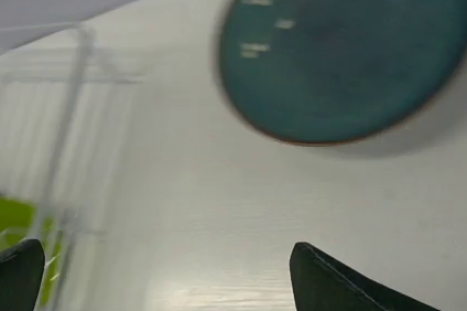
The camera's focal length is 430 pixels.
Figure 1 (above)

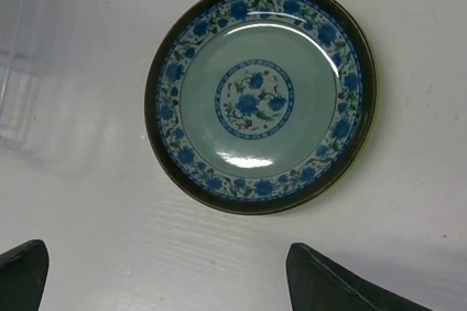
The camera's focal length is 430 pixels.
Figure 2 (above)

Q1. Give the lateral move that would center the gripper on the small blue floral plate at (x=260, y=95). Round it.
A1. 6 cm to the right

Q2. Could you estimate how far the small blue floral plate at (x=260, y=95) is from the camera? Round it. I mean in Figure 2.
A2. About 28 cm

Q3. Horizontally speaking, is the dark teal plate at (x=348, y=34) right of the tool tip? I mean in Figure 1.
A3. Yes

